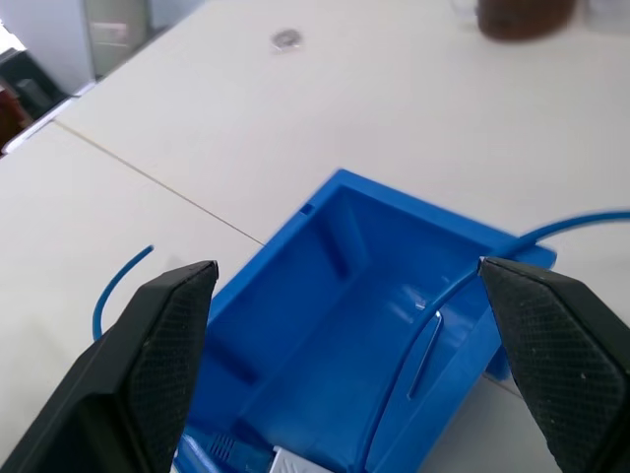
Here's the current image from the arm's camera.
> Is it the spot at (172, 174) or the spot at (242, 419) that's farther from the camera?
The spot at (172, 174).
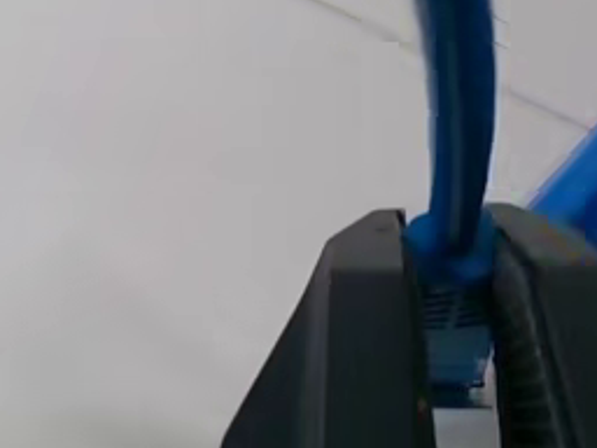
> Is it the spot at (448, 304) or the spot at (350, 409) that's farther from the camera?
The spot at (448, 304).
